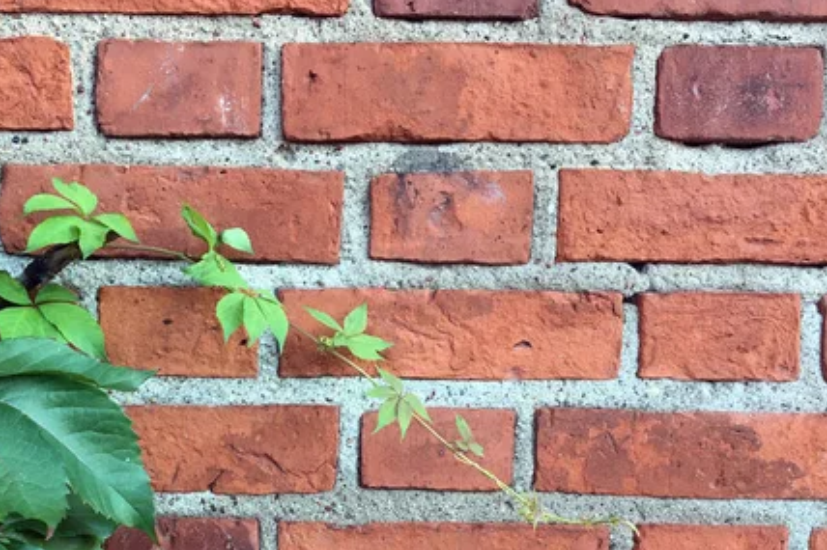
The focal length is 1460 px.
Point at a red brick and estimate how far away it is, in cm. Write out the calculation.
Pixel: (456, 93)
Endpoints: (283, 93), (630, 93)
Apparent size = 630 - 283 = 347 px
True size ≈ 24.0 cm
Distance = focal length * true size / apparent size = 1460 * 24.0 / 347 = 101.0 cm
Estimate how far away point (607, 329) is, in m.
1.033
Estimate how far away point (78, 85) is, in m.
1.001
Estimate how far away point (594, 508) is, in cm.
105.0
